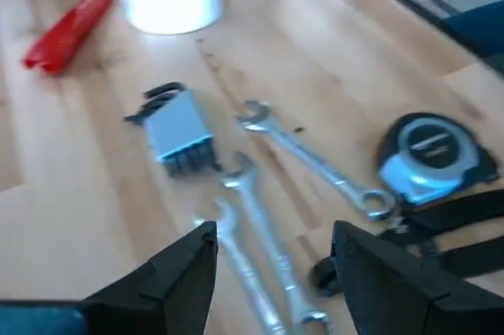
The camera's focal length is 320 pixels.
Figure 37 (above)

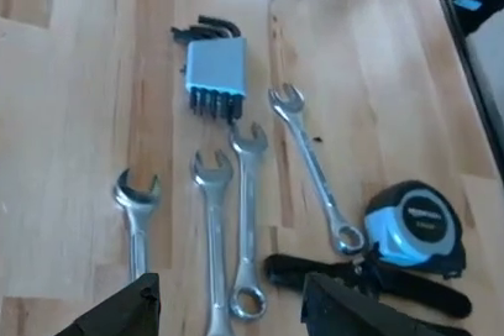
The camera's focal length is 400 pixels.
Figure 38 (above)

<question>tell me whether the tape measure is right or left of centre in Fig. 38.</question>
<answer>right</answer>
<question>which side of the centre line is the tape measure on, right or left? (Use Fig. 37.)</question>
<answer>right</answer>
